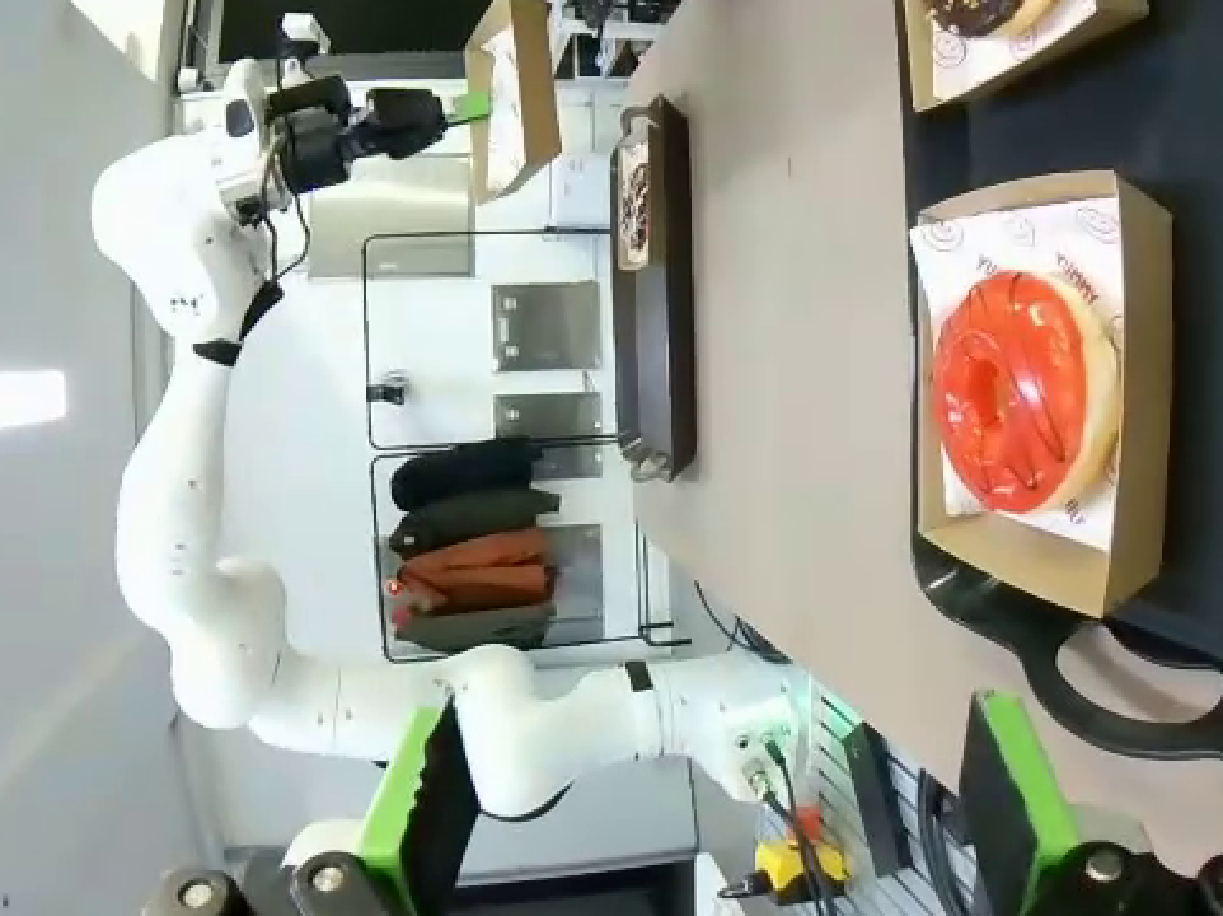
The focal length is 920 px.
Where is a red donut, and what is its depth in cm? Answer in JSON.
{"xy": [1028, 380], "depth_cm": 31.4}
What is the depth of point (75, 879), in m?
2.24
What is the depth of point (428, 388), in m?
3.96
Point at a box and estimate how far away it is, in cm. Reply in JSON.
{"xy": [1089, 581], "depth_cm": 30.4}
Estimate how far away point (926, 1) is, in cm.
35.3
